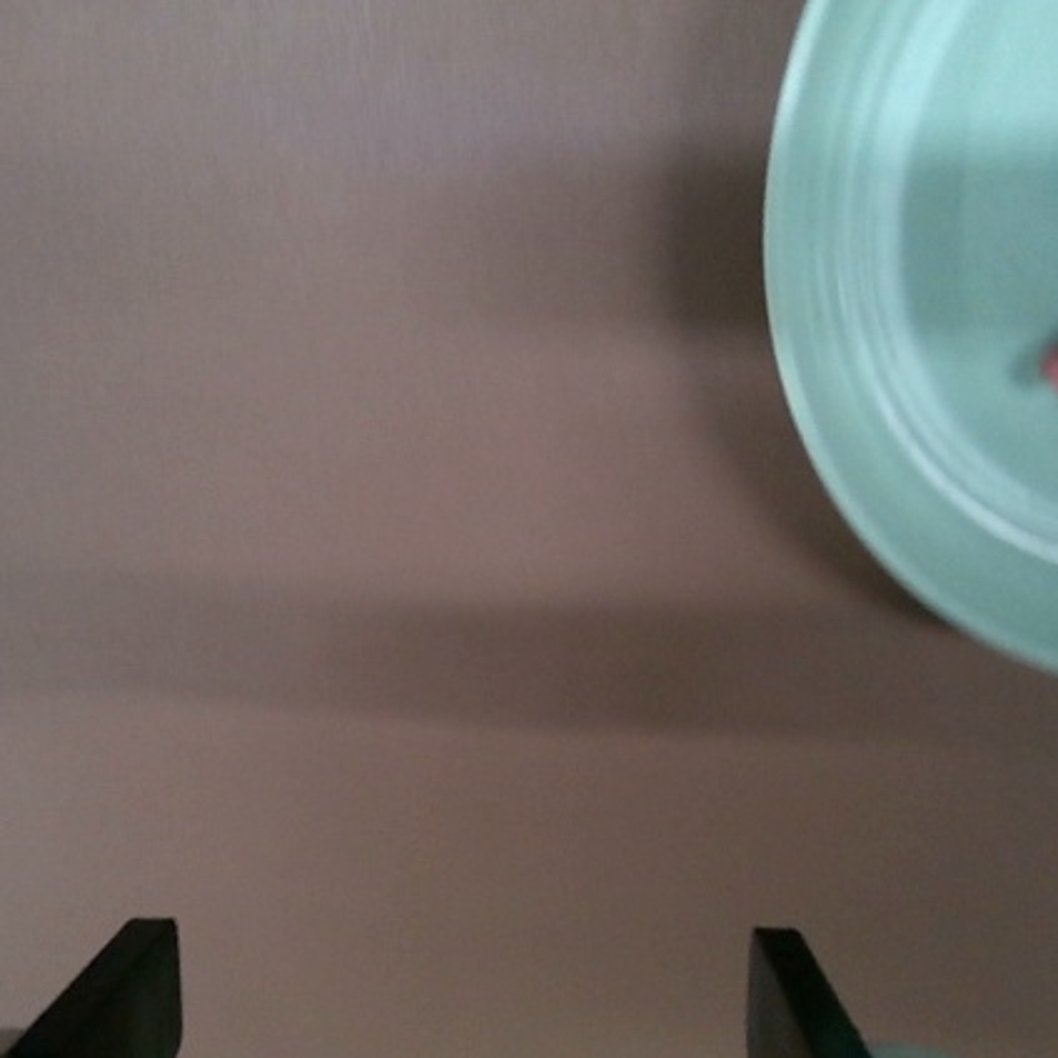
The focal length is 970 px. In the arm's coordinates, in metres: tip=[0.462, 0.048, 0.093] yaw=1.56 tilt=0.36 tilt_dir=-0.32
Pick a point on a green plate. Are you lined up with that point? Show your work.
Green plate: pixel (944, 235)
Where the gripper would land: (529, 687)
Offset right in the picture ≈ 0.087 m
Offset up in the picture ≈ 0.111 m
Picture right, in the arm's axes = (cos(yaw), sin(yaw)) = (cos(1.56), sin(1.56)) = (0.011, 1.000)
Picture up, in the arm's axes = (-sin(yaw), cos(yaw)) = (-1.000, 0.011)
Move = offset right · picture right + offset up · picture up = 0.087 · (0.011, 1.000) + 0.111 · (-1.000, 0.011) = (-0.110, 0.088) m
Goal = tip + move = (0.462, 0.048) + (-0.110, 0.088) = (0.352, 0.136) m
Distance to move = √((-0.110)² + 0.088²) = 0.141 m
Lined up (within 0.02 m)? 0.141 ≥ 0.02, so no
